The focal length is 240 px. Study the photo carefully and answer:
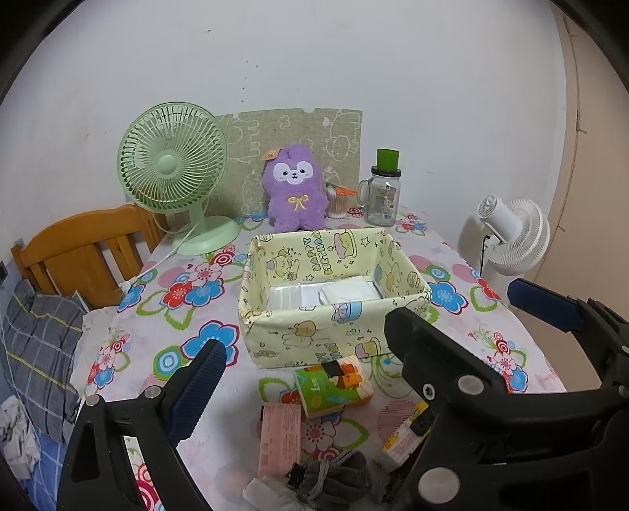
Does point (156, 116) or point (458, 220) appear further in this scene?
point (458, 220)

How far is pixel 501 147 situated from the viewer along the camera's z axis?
0.61m

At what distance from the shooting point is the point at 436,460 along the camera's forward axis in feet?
0.10

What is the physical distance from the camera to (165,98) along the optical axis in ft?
1.29

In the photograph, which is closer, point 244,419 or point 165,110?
point 244,419

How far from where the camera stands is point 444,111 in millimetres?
529

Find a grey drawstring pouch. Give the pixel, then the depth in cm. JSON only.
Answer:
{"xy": [334, 480], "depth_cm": 14.6}

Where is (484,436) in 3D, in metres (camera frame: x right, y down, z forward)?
(0.035, 0.034, 0.033)

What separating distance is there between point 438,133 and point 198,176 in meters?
0.66

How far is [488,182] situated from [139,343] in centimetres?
109.3

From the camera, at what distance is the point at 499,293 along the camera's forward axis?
112.5 centimetres

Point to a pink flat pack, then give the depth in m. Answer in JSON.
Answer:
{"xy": [279, 440], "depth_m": 0.192}

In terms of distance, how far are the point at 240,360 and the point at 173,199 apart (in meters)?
0.31

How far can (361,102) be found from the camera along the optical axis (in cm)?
50.7

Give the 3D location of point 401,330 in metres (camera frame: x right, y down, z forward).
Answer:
(0.031, 0.020, 0.083)

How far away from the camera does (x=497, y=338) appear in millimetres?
287

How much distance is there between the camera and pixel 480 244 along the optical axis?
0.86m

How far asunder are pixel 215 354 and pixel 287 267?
0.26 meters
